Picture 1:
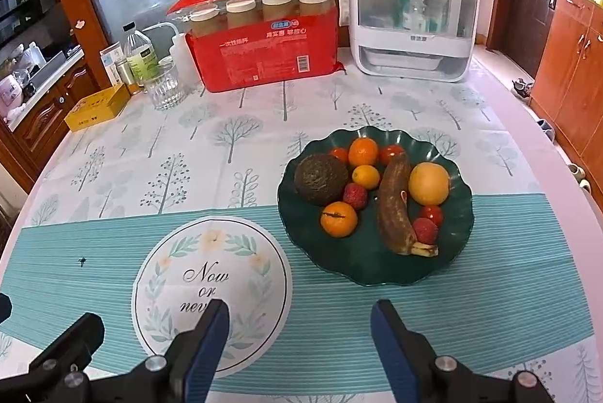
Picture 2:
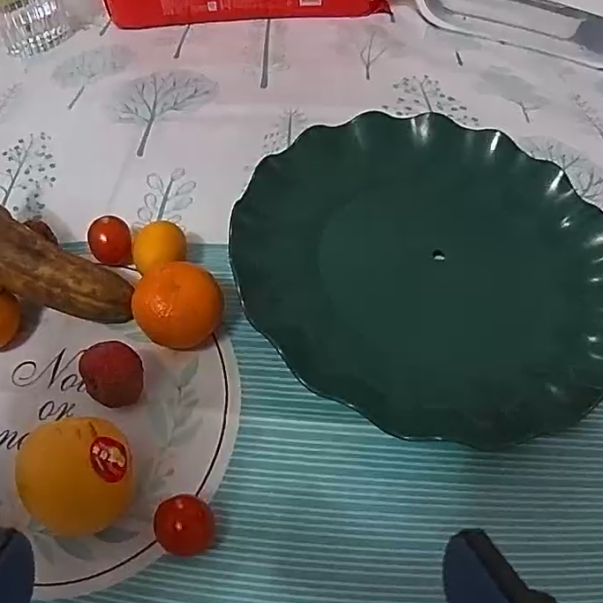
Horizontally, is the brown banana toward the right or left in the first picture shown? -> Right.
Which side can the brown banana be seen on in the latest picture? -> Left.
